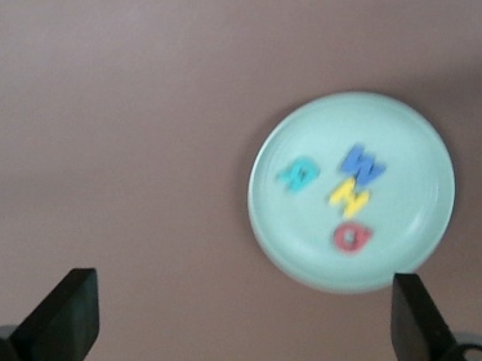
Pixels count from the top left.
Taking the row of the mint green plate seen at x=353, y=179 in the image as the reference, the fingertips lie below it.
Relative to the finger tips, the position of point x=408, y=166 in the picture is higher.
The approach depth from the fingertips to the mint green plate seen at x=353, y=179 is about 0.336 m.
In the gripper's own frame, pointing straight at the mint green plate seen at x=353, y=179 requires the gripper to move down.
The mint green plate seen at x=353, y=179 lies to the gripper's right.
